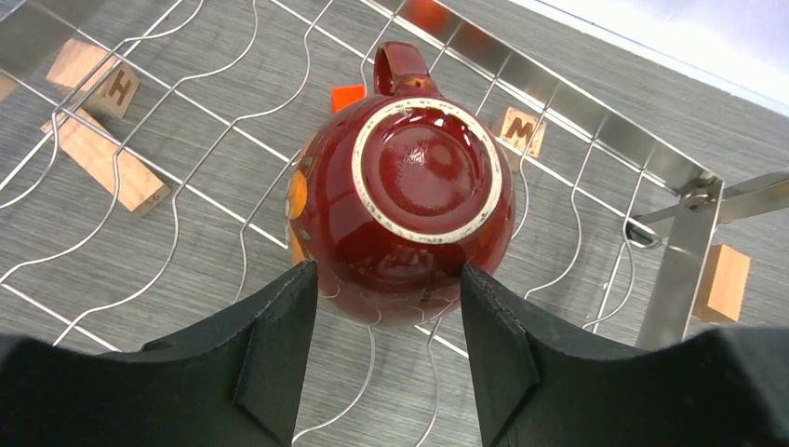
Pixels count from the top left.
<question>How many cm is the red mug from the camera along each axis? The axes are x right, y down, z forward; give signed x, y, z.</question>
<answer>(0.2, -0.8, 13.9)</answer>
